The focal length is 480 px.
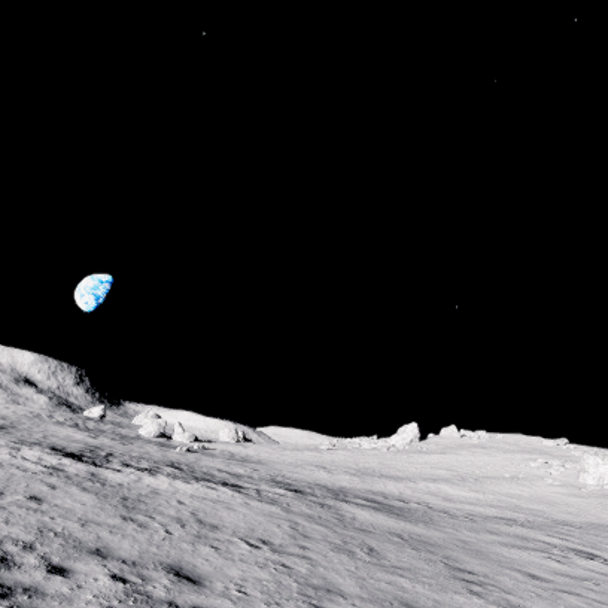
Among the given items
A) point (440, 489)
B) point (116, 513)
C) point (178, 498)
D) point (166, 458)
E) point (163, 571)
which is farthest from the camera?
point (440, 489)

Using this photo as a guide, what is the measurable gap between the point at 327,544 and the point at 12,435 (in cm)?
2154

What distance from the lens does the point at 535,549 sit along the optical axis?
15.8 metres

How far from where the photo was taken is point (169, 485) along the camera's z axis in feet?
55.6

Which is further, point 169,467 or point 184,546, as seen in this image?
point 169,467

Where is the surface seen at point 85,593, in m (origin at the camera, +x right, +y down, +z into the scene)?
(-2.92, 3.93, 6.19)

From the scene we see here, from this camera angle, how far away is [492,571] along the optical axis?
11.7 meters

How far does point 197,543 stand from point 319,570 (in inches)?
103

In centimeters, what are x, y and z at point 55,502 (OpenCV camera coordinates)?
(-583, 478, 1105)

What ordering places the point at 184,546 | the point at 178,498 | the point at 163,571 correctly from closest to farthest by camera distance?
the point at 163,571
the point at 184,546
the point at 178,498

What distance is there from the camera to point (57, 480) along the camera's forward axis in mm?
13950

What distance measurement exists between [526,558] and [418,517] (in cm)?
535

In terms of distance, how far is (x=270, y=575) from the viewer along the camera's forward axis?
332 inches

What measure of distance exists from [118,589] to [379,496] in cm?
2077

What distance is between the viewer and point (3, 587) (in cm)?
592

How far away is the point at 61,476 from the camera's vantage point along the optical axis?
48.8 ft

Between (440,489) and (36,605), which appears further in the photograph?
(440,489)

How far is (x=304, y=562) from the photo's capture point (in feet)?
31.9

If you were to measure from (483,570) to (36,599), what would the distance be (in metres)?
10.4

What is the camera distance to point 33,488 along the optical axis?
12252 millimetres

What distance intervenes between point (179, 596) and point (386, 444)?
50.7 m

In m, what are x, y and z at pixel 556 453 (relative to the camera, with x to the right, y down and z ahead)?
(25.78, 15.67, 47.21)
